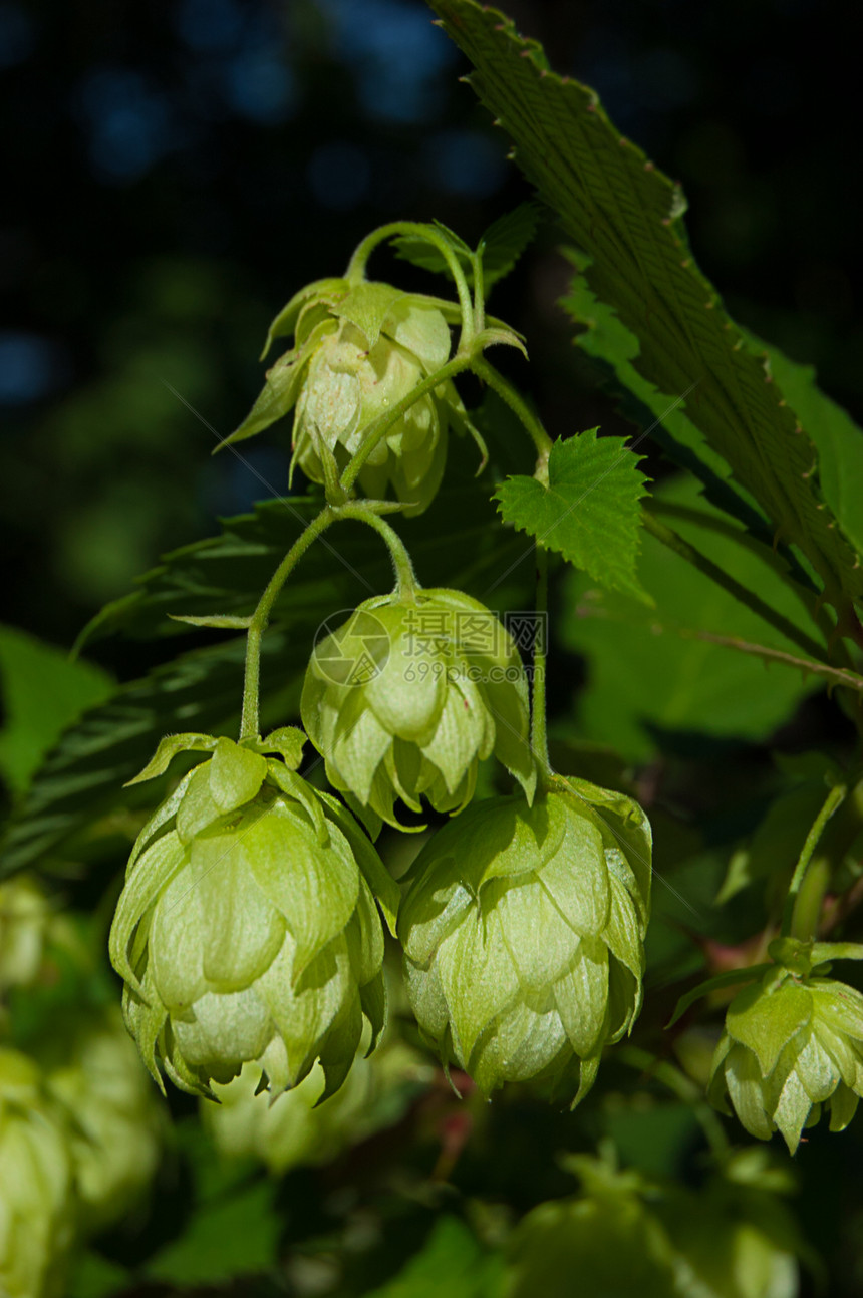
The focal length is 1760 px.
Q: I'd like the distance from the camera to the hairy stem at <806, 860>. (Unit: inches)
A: 7.6
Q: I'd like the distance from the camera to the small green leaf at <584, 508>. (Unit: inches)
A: 7.2
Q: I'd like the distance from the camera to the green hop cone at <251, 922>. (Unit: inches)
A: 6.6
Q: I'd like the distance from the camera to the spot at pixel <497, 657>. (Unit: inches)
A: 6.6
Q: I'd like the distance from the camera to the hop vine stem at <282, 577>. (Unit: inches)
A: 6.9
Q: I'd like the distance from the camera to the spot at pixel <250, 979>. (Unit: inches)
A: 6.6
